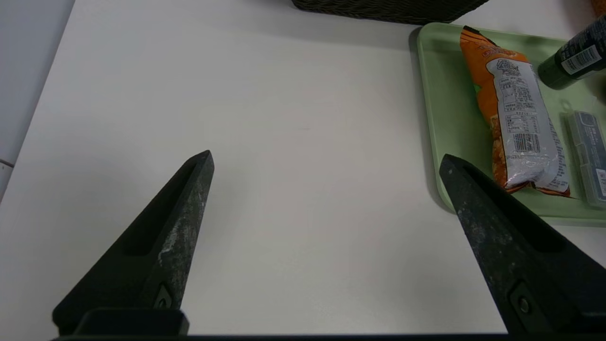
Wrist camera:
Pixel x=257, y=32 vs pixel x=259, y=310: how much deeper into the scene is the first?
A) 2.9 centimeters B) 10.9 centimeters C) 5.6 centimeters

B

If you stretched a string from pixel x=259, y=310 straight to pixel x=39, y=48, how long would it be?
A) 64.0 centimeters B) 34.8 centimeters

B

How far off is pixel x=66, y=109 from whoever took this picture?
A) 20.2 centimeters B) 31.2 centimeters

B

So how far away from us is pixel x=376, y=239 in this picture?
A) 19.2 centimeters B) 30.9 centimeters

B

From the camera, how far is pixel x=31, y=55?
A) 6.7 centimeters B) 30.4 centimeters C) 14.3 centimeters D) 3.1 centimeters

B

